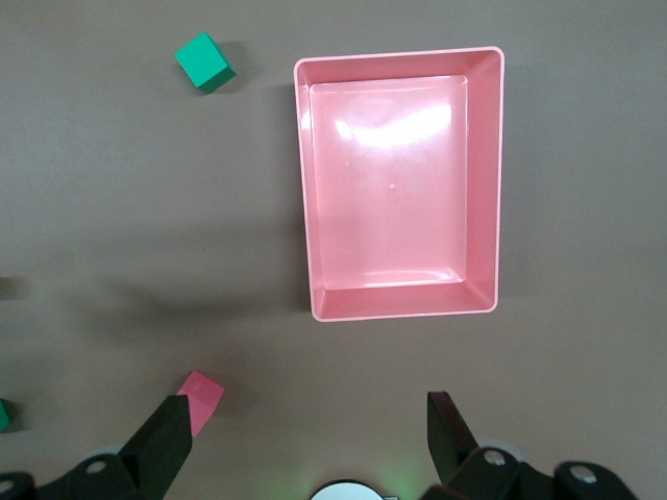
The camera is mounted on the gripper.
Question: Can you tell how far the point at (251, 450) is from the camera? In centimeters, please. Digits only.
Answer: 68.9

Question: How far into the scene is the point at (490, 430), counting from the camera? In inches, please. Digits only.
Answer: 26.6

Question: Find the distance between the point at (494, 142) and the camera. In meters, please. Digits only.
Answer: 0.486

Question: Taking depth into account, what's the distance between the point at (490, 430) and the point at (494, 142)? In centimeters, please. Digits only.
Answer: 48.0

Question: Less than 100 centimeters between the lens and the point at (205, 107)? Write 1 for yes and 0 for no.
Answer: 1

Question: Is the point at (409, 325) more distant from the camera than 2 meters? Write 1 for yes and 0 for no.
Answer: 0

